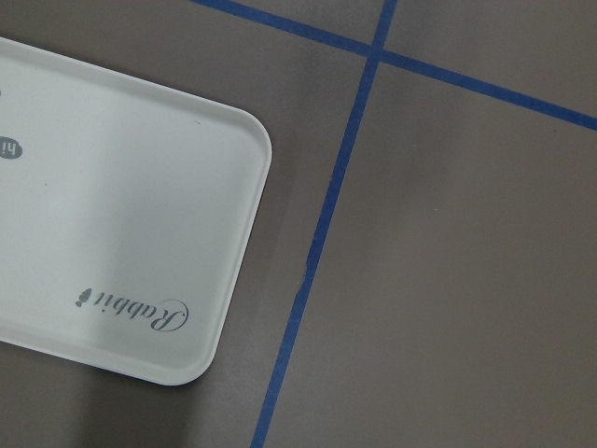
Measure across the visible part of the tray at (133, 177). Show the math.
Physical span ≈ 22.7 cm
Edge pixels: (60, 355), (141, 81)
Apparent span = √((141 - 60)² + (355 - 81)²) = 286 px
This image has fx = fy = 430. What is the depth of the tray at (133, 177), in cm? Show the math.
Depth = focal length · physical span / apparent span = 430 · 22.7 / 286 = 34.1 cm
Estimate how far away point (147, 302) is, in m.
0.346
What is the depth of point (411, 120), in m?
0.354
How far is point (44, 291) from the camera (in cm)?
34.2
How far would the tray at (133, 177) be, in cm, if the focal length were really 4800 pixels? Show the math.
Depth = focal length · physical span / apparent span = 4800 · 22.7 / 286 = 381.0 cm
